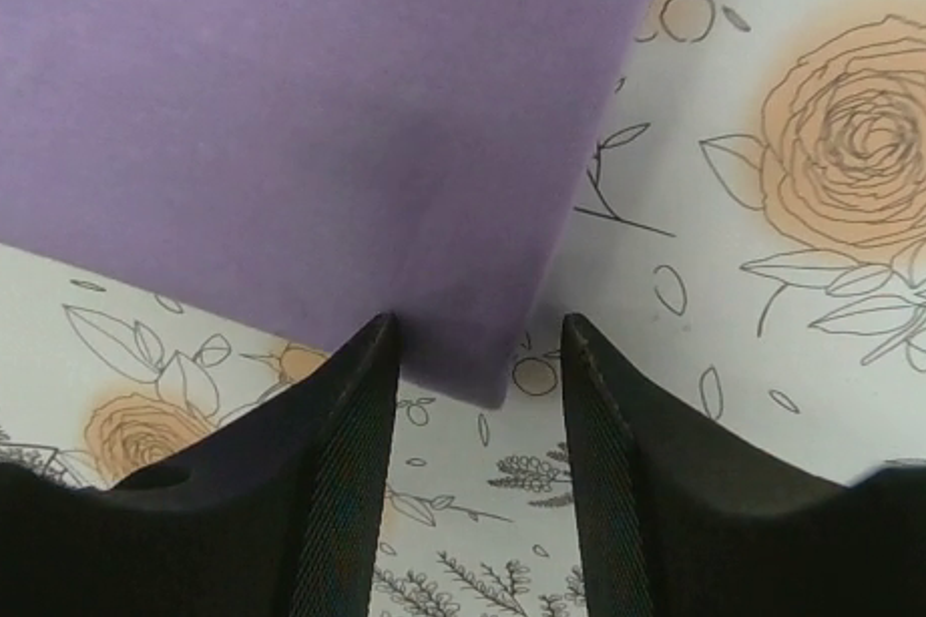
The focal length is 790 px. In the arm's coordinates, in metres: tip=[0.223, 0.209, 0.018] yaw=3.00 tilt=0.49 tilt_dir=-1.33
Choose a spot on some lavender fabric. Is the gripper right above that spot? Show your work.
Lavender fabric: pixel (246, 31)
Where the gripper would land: (480, 325)
Error right in the image: about -0.038 m
Error up in the image: about 0.056 m
Image right, in the arm's axes = (cos(yaw), sin(yaw)) = (cos(3.00), sin(3.00)) = (-0.990, 0.141)
Image up, in the arm's axes = (-sin(yaw), cos(yaw)) = (-0.141, -0.990)
Move = error right * image right + error up * image up = -0.038 * (-0.990, 0.141) + 0.056 * (-0.141, -0.990) = (0.030, -0.061) m
New position = tip + move = (0.223, 0.209) + (0.030, -0.061) = (0.253, 0.148) m
Length of the move = sqrt(0.030^2 + (-0.061)^2) = 0.068 m
Lined up (within 0.02 m)? 0.068 >= 0.02, so no
